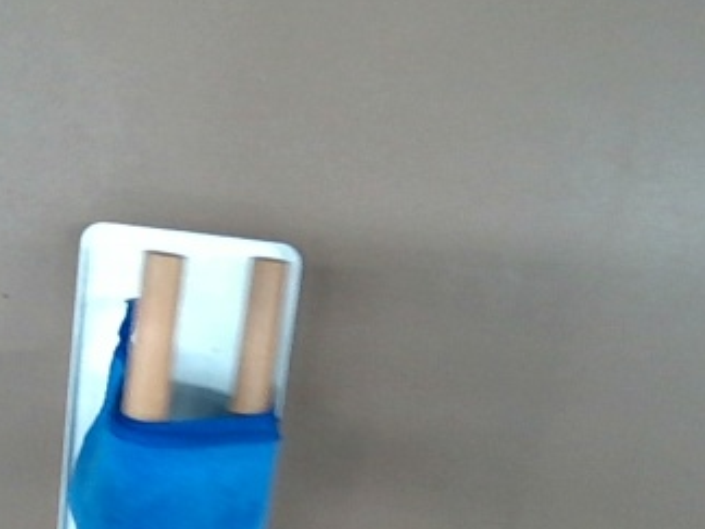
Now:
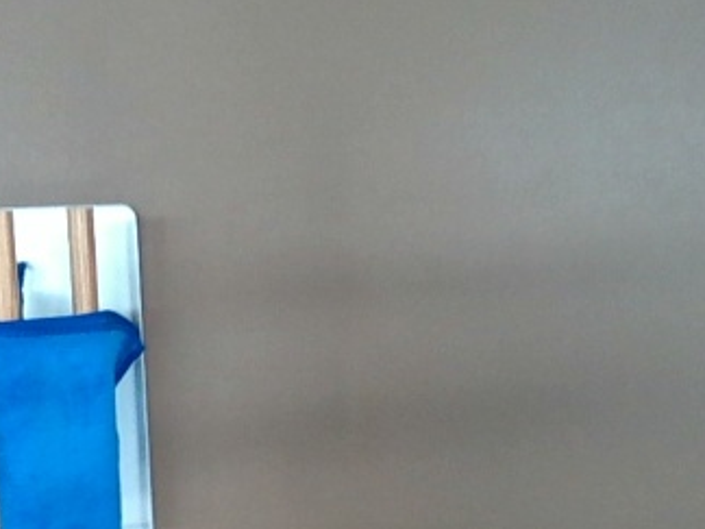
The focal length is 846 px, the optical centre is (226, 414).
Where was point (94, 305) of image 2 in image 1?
[258, 406]
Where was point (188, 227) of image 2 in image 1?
[361, 283]
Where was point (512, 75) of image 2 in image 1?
out of view
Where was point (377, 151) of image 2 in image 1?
[623, 221]
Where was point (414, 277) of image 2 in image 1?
[633, 390]
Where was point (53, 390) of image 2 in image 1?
[192, 524]
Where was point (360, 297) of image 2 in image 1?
[561, 405]
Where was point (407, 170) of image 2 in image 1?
[655, 252]
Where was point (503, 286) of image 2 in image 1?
out of view
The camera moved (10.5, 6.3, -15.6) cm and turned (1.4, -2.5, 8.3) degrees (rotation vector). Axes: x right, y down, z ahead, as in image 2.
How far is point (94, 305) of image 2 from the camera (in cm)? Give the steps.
Match in image 1: (258, 406)
Lens distortion: small
Corrected for the turn = (258, 406) rotated by (-1.4, 2.5, -8.3) degrees = (295, 419)
Disparity in x = 295 - 94 = 201 px
Pixels from centre = 295 - 226 = 69 px
Depth = (focal length * move right - pixels from centre * move ahead) / disparity = (846 * 10.5 - 69 * (-15.6)) / 201 = (8883 - (-1076.4)) / 201 = 9959.4 / 201 = 49.5 cm
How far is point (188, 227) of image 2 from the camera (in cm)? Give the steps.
Match in image 1: (361, 283)
Lens distortion: small
Corrected for the turn = (361, 283) rotated by (-1.4, 2.5, -8.3) degrees = (379, 282)
Disparity in x = 379 - 188 = 191 px
Pixels from centre = 379 - 226 = 153 px
Depth = (focal length * move right - pixels from centre * move ahead) / disparity = (846 * 10.5 - 153 * (-15.6)) / 191 = (8883 - (-2386.8)) / 191 = 11269.8 / 191 = 59.0 cm
